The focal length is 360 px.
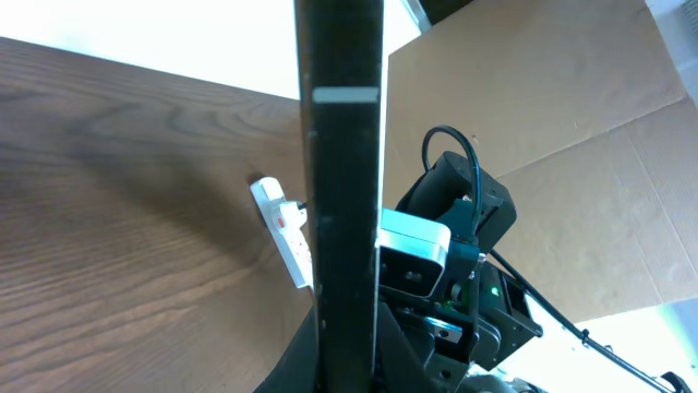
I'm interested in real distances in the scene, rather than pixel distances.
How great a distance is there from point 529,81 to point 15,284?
955 mm

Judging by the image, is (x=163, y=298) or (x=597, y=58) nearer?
(x=163, y=298)

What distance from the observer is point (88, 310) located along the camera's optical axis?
33.7 centimetres

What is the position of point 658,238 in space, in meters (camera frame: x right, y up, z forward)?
(0.672, -0.091, 0.768)

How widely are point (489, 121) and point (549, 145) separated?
0.149m

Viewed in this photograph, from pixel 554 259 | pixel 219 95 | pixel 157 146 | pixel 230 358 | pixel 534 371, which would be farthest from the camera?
pixel 554 259

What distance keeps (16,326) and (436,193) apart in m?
0.355

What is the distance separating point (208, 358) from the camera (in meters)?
0.426

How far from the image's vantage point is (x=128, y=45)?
0.473m

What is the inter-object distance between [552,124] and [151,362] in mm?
891

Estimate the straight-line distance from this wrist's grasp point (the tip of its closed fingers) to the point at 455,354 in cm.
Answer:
15.1

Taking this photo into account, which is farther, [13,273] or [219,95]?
[219,95]

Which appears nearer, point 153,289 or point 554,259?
point 153,289

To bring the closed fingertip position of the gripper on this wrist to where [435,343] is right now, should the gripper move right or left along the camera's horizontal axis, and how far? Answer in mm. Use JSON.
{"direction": "right", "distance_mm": 53}

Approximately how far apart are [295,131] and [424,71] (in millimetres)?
378

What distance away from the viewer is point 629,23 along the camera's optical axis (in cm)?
74.1

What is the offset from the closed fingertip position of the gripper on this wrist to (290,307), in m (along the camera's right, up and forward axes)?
(-0.101, -0.150, 0.496)

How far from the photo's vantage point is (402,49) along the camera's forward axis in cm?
95.1

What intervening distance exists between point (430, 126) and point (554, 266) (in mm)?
467

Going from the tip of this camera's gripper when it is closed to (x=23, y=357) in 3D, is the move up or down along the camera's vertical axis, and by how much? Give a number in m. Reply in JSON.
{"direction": "down", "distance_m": 0.097}

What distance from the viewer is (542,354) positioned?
0.908ft

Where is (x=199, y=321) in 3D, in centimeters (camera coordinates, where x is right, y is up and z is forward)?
(-18.8, -15.3, 43.4)

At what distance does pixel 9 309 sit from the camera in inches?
11.41

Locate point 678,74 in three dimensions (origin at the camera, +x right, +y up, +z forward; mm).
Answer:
(671, 251, 720)

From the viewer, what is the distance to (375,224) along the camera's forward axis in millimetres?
56

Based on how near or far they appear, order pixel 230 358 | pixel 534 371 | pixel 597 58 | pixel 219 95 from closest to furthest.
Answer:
pixel 534 371
pixel 230 358
pixel 219 95
pixel 597 58

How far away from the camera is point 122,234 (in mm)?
396
